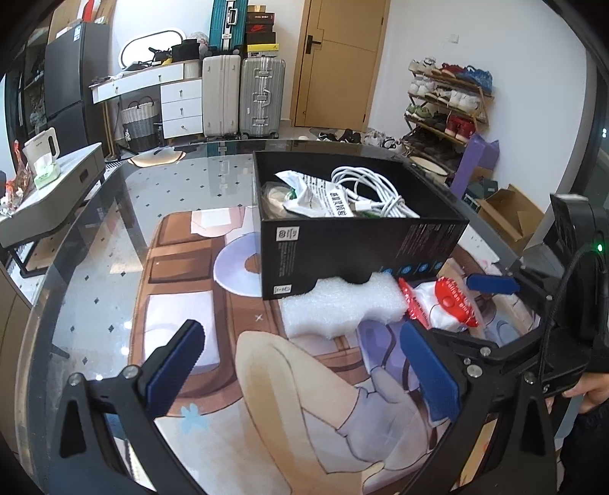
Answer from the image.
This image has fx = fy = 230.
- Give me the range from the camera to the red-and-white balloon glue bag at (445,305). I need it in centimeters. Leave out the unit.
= 16.4
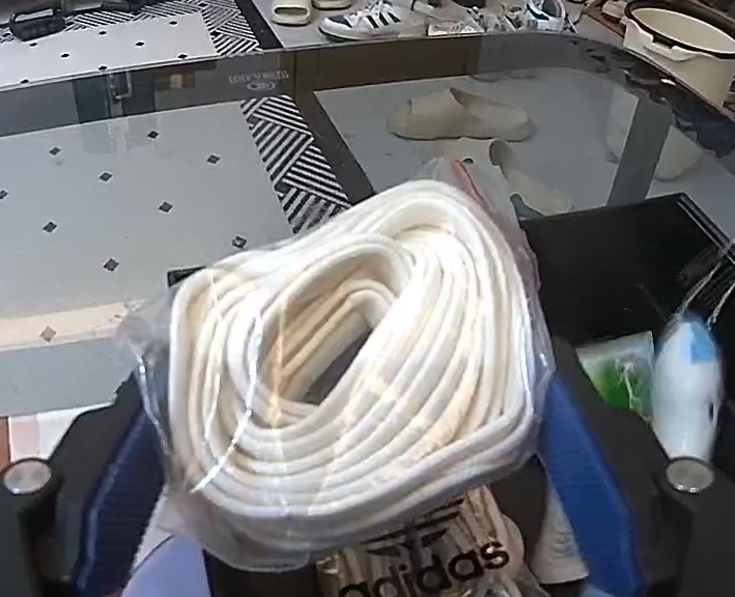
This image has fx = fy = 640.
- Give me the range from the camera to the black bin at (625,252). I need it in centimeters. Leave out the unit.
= 21.4
